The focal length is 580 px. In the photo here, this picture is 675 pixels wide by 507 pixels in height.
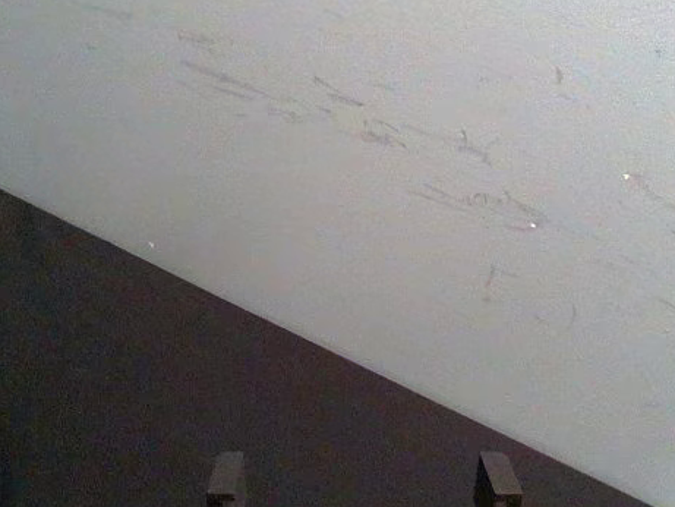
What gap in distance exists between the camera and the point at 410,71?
37.9 cm

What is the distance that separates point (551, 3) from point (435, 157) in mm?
111

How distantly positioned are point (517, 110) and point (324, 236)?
158 mm

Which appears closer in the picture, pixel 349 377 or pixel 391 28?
pixel 391 28

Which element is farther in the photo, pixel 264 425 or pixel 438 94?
pixel 438 94

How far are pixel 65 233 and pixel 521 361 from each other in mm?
363

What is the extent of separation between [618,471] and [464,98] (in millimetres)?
297

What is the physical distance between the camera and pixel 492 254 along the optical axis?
40.0cm

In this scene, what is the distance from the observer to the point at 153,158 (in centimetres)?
44.8

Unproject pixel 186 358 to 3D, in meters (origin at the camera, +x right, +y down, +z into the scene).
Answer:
(-0.100, 0.069, 0.377)

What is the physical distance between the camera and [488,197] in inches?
15.31

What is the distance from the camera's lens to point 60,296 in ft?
1.264

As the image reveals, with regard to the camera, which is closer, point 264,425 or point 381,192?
point 264,425

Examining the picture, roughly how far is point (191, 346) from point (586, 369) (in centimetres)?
27.9

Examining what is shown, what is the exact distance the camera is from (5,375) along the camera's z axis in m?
0.310

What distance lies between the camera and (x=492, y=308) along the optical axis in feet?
1.349

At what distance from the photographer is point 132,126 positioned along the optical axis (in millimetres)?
444

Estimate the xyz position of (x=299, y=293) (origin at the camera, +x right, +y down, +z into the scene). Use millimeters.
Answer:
(-29, 32, 448)

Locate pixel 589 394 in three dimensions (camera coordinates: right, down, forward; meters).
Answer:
(0.183, 0.103, 0.412)

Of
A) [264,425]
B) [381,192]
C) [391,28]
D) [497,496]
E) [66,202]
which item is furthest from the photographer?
[66,202]

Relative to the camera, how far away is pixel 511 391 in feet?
1.400

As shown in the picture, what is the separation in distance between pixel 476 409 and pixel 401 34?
0.903 feet

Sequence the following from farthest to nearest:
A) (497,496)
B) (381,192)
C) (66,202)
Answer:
(66,202) → (381,192) → (497,496)
